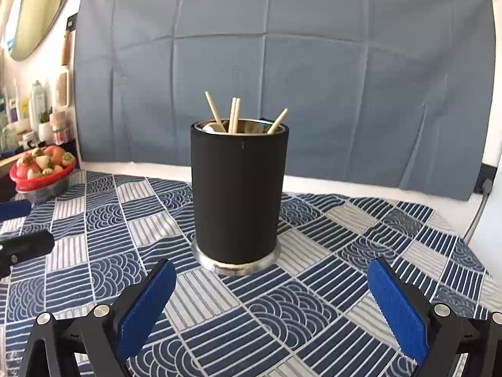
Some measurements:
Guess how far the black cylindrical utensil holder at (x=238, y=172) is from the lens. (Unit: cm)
I'd estimate 22.1 cm.
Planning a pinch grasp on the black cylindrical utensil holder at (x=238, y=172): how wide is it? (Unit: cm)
Roughly 9.6 cm.
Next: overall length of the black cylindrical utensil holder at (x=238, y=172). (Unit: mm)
Approximately 189 mm.
